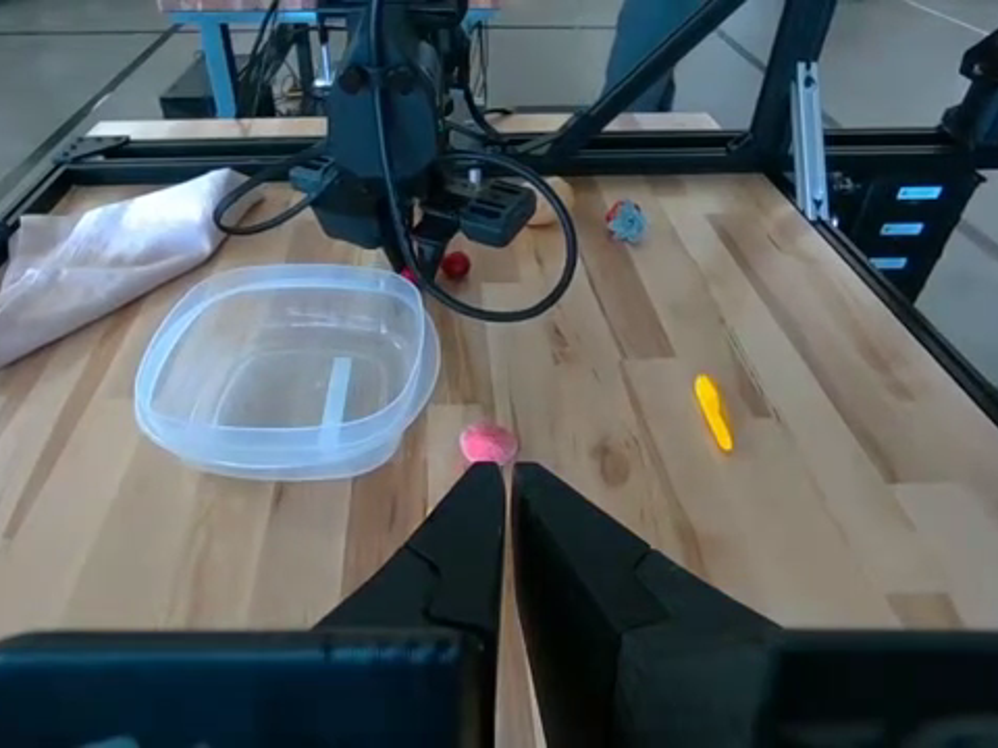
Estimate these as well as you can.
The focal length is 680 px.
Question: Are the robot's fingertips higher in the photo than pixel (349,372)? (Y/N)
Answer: N.

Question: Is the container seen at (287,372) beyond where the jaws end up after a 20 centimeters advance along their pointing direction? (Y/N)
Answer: Y.

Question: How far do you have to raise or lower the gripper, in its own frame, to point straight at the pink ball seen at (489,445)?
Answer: Down 11.9 centimeters.

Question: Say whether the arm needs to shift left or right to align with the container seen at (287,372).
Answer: Left.

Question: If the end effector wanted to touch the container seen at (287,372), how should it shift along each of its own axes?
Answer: Left 12.7 centimeters, down 9.8 centimeters, forward 34.1 centimeters.

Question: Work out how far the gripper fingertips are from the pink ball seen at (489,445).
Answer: Roughly 29.5 centimeters.

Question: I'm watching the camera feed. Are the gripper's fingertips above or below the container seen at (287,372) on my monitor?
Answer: Below.

